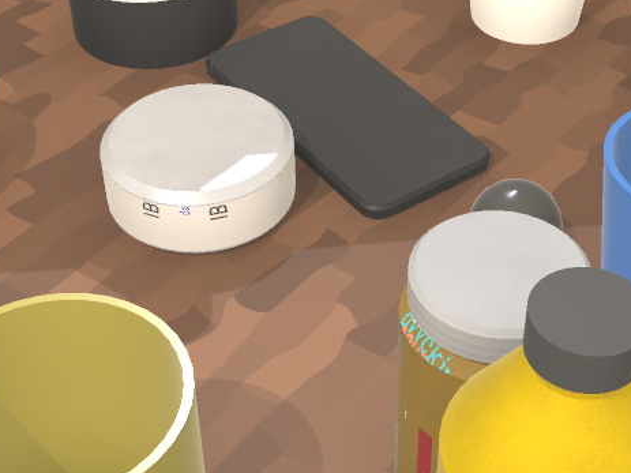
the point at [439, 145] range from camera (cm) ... 61.6
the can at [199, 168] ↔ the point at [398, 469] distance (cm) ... 16.9
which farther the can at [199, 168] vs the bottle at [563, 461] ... can
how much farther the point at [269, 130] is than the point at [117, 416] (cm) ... 13.1
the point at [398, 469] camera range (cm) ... 46.5
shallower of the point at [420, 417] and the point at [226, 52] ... point at [420, 417]
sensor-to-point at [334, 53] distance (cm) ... 67.3
